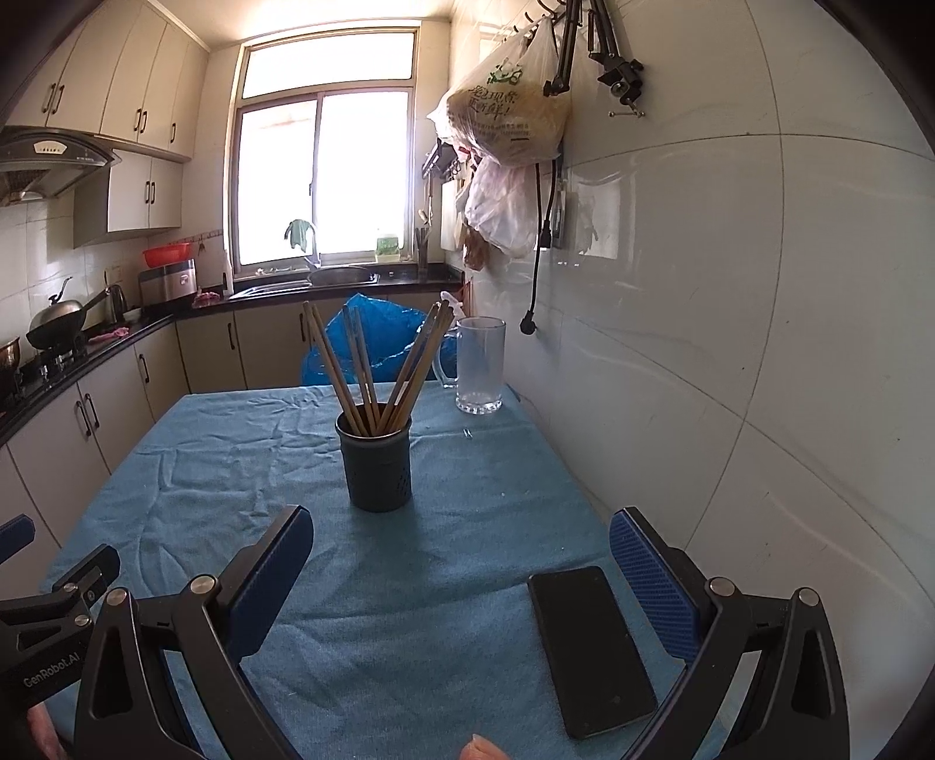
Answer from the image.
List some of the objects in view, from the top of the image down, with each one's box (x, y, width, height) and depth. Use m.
- white plastic bag: [465, 158, 74, 100]; 0.728 m
- black power cord: [520, 160, 37, 175]; 0.803 m
- blue plastic bag: [301, 293, 155, 93]; 0.950 m
- wooden chopstick: [389, 303, 65, 129]; 0.381 m
- clear glass mug: [432, 316, 74, 98]; 0.596 m
- dark gray cup: [335, 413, 77, 99]; 0.365 m
- black smartphone: [527, 566, 130, 174]; 0.197 m

